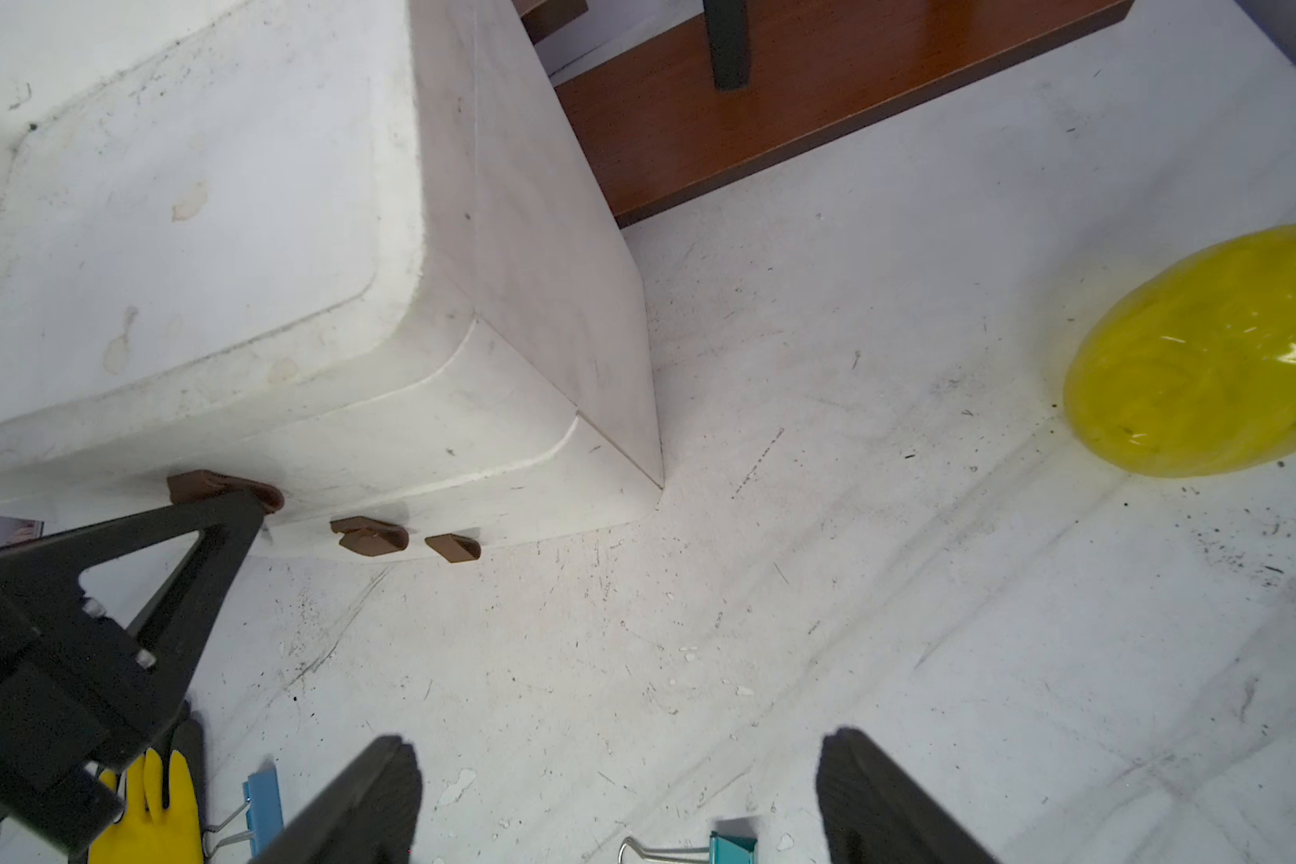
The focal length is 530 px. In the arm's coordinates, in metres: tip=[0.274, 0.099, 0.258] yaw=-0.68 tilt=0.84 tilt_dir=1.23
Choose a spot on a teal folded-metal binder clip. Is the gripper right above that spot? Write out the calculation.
Teal folded-metal binder clip: at (727, 854)
Going straight down, the gripper lands at: (757, 682)
Error right in the picture: about -0.021 m
Error up in the picture: about -0.081 m
Picture right, in the arm's axes = (cos(yaw), sin(yaw)) = (cos(-0.68), sin(-0.68)) = (0.778, -0.629)
Picture up, in the arm's axes = (-sin(yaw), cos(yaw)) = (0.629, 0.778)
Move = error right * picture right + error up * picture up = -0.021 * (0.778, -0.629) + (-0.081) * (0.629, 0.778) = (-0.067, -0.050) m
Target = tip + move = (0.274, 0.099) + (-0.067, -0.050) = (0.207, 0.049) m
Distance to move = sqrt((-0.067)^2 + (-0.050)^2) = 0.084 m
Lined up (within 0.02 m)? 0.084 >= 0.02, so no
